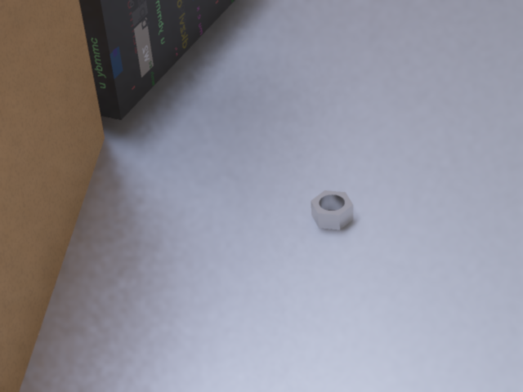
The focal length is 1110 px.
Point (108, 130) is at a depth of 0.437 m.
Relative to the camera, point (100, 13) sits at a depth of 0.411 m.
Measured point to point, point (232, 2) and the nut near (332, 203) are 0.158 m apart.
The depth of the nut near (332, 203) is 0.387 m.
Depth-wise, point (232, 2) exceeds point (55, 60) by 0.142 m.
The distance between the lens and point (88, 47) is 0.425 m.
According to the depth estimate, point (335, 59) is 0.468 m from the camera.
